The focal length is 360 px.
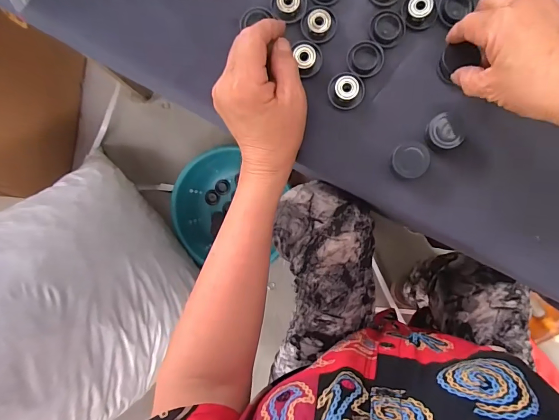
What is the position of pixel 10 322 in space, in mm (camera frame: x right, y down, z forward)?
(-338, 144, 462)

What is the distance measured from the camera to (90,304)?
1.732 ft

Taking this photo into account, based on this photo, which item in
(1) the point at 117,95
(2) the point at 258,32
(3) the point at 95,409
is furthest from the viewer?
(1) the point at 117,95

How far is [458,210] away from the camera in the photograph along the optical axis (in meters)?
0.339

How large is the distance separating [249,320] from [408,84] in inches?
10.56

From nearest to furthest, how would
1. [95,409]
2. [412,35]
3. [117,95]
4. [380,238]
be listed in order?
[412,35] → [95,409] → [380,238] → [117,95]

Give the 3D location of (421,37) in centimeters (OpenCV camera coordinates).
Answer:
(13.5, -16.1, 34.4)

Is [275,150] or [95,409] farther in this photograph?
[95,409]

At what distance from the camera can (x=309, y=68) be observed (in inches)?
13.76

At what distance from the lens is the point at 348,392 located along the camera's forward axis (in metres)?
0.272

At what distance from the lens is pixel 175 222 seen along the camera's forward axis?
78.7 cm

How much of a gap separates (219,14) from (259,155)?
6.09 inches

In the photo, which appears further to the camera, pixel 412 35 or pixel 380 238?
pixel 380 238

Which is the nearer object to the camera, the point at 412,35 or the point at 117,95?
the point at 412,35

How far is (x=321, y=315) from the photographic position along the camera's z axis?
1.291ft

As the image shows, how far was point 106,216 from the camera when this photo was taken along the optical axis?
0.637m

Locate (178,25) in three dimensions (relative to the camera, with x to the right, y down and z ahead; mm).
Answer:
(-97, -178, 368)

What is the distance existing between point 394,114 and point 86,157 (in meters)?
0.772

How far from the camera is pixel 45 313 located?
1.602 ft

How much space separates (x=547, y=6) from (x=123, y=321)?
615 mm

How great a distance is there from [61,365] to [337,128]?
457 mm

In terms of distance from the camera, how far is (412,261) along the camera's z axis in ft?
2.503

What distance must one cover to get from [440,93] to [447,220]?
12.0 cm
